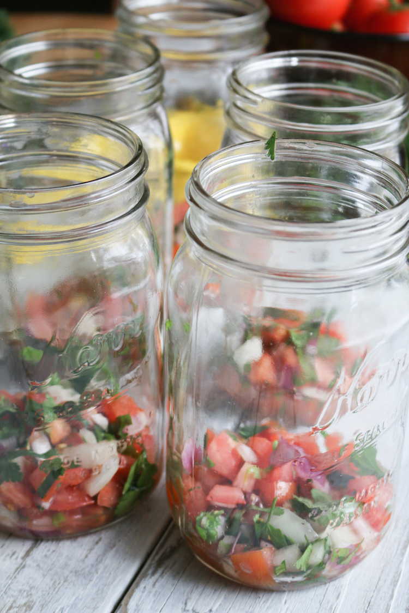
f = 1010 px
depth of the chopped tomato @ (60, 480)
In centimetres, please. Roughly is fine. 45 centimeters
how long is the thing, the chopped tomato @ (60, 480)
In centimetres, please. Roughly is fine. 3 centimeters
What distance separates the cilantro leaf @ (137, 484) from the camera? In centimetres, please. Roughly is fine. 47 centimeters
